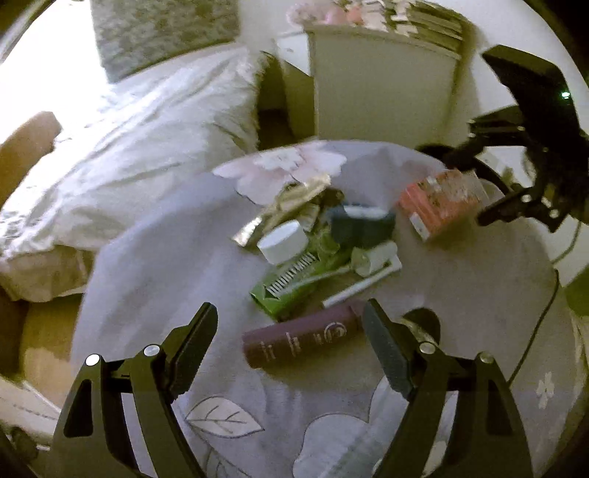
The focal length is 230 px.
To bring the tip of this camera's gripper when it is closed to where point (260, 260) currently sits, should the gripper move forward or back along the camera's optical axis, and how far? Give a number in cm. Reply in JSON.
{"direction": "forward", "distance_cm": 5.3}

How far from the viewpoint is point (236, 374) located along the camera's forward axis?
130 mm

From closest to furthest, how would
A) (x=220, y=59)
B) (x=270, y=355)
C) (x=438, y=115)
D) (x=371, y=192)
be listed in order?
1. (x=270, y=355)
2. (x=371, y=192)
3. (x=438, y=115)
4. (x=220, y=59)

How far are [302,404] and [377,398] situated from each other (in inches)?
1.91

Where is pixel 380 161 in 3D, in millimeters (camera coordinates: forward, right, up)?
(237, 105, 98)

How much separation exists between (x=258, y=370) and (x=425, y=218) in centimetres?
17.6

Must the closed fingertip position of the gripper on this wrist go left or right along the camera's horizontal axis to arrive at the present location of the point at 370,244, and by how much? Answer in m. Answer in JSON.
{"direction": "right", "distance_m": 0.055}

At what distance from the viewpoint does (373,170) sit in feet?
0.75

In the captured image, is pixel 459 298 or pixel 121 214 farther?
pixel 121 214

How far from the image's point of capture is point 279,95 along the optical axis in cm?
149.5

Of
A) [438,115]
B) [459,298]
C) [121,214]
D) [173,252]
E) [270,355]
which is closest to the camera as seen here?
[270,355]

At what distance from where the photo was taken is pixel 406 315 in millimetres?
139

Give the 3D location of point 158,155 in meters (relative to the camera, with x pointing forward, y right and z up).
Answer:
(0.418, -0.296, 0.203)

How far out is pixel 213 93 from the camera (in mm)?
812

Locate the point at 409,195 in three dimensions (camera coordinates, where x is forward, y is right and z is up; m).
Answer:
(0.177, 0.106, 0.045)

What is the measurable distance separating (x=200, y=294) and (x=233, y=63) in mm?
1451

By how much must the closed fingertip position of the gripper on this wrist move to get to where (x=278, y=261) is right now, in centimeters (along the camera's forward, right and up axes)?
(3.3, -0.8, 2.3)

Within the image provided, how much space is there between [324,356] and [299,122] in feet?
4.82

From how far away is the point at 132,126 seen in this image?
34.49 inches

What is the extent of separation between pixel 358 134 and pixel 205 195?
0.69 metres

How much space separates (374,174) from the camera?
0.23 m

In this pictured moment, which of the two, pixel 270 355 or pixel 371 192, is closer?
pixel 270 355

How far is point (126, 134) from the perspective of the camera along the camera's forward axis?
0.72 metres

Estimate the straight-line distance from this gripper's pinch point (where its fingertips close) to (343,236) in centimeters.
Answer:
5.5

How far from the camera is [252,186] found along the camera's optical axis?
23.6cm

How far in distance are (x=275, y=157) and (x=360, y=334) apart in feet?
0.73

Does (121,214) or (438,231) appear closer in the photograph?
(438,231)
